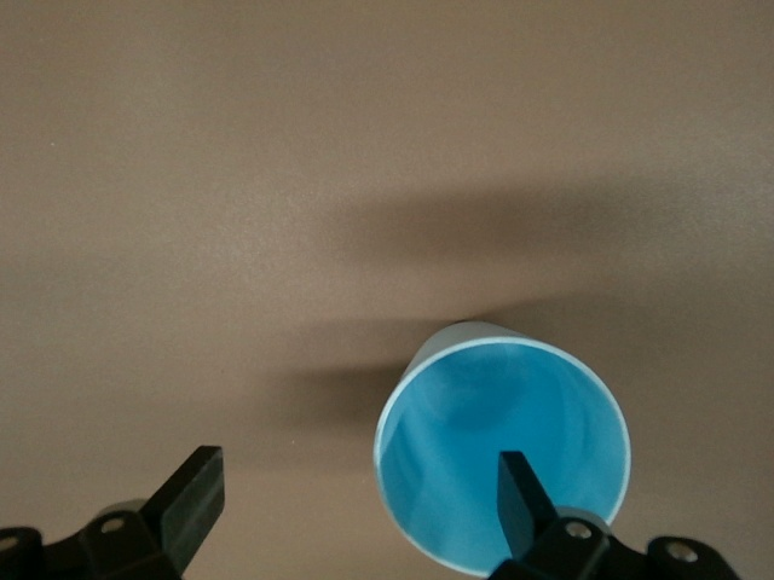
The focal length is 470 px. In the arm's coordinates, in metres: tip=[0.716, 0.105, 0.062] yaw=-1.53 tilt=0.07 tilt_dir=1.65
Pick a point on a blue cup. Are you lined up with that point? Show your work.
Blue cup: pixel (485, 389)
Spot straight below the gripper: (377, 414)
Gap right in the image ≈ 0.051 m
Gap up in the image ≈ 0.012 m
Image right, in the arm's axes = (cos(yaw), sin(yaw)) = (cos(-1.53), sin(-1.53)) = (0.041, -0.999)
Image up, in the arm's axes = (-sin(yaw), cos(yaw)) = (0.999, 0.041)
Move = gap right × image right + gap up × image up = 0.051 × (0.041, -0.999) + 0.012 × (0.999, 0.041) = (0.014, -0.050) m
Goal = tip + move = (0.716, 0.105) + (0.014, -0.050) = (0.730, 0.055) m
Distance to move = √(0.014² + (-0.050)²) = 0.052 m
Lined up (within 0.02 m)? 0.052 ≥ 0.02, so no
